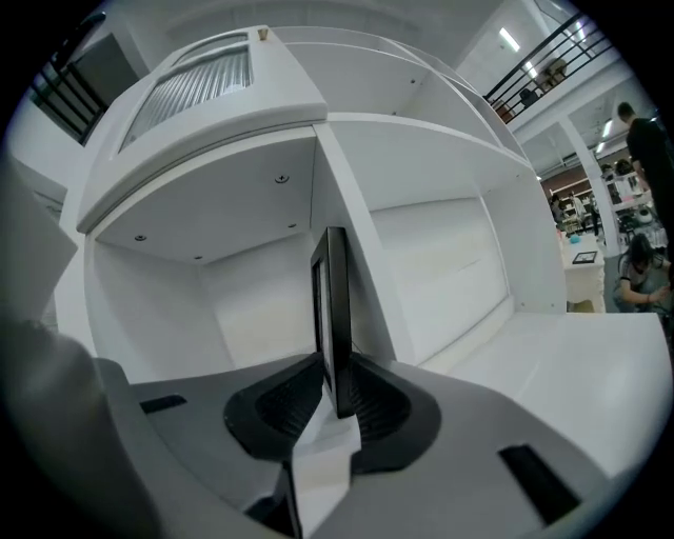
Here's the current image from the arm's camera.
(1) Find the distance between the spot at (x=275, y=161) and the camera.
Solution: The distance from the camera to the spot at (x=275, y=161) is 12.1 cm.
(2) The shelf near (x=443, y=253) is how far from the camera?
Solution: The distance from the camera to the shelf near (x=443, y=253) is 42.2 cm.
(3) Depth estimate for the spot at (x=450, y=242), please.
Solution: From the lens, the spot at (x=450, y=242) is about 43.1 cm away.
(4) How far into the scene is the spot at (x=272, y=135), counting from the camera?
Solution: Seen from the camera, the spot at (x=272, y=135) lies at a depth of 10.0 cm.
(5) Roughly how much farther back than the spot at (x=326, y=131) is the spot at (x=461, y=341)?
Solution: Subtracting the depth of the spot at (x=326, y=131) from that of the spot at (x=461, y=341) gives 28.8 cm.
